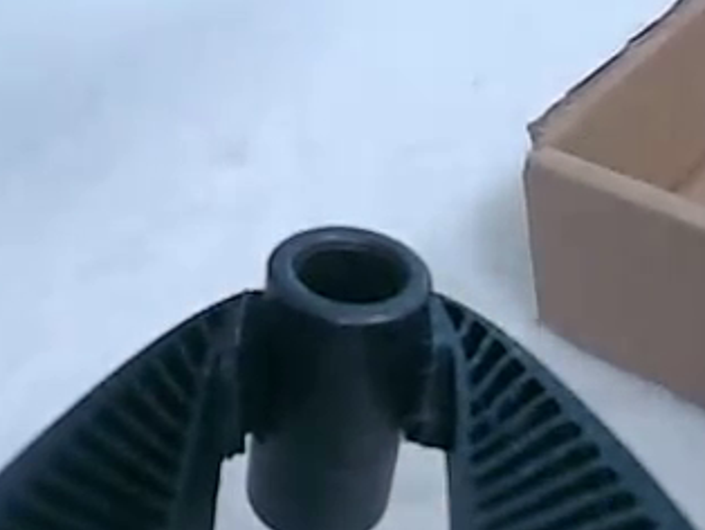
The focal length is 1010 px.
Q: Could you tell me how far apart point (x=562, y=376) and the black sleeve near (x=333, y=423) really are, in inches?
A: 3.1 in.
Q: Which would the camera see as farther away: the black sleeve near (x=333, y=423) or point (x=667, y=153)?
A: Point (x=667, y=153).
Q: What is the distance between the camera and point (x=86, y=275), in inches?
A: 9.3 in.
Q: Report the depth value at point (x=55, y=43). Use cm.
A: 33.6 cm.
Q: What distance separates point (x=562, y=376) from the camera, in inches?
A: 7.3 in.
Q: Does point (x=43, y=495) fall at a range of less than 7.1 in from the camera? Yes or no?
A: Yes.
